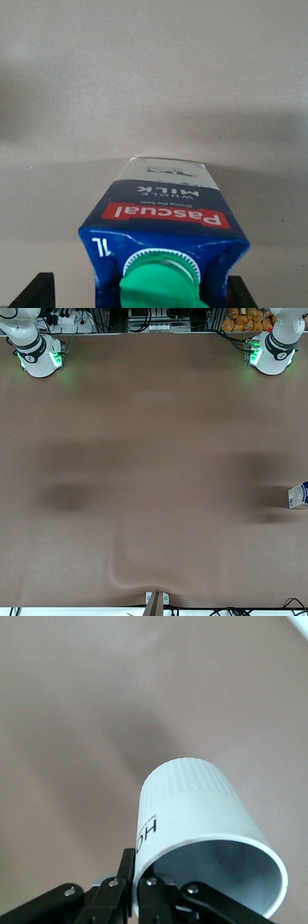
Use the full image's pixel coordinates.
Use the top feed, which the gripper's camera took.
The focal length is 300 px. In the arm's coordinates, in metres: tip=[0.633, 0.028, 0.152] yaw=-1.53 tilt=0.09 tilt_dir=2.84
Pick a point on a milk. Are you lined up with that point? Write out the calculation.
Milk: pixel (161, 237)
Spot straight below the gripper: (140, 292)
Gap right in the picture ≈ 0.014 m
Gap up in the picture ≈ 0.045 m
Picture right, in the arm's axes = (cos(yaw), sin(yaw)) = (cos(-1.53), sin(-1.53)) = (0.041, -0.999)
Picture up, in the arm's axes = (-sin(yaw), cos(yaw)) = (0.999, 0.041)
Move = gap right × picture right + gap up × picture up = 0.014 × (0.041, -0.999) + 0.045 × (0.999, 0.041) = (0.046, -0.012) m
New position = tip + move = (0.633, 0.028) + (0.046, -0.012) = (0.679, 0.016) m
Distance to move = √(0.046² + (-0.012)²) = 0.048 m
Lined up (within 0.02 m)? 0.048 ≥ 0.02, so no
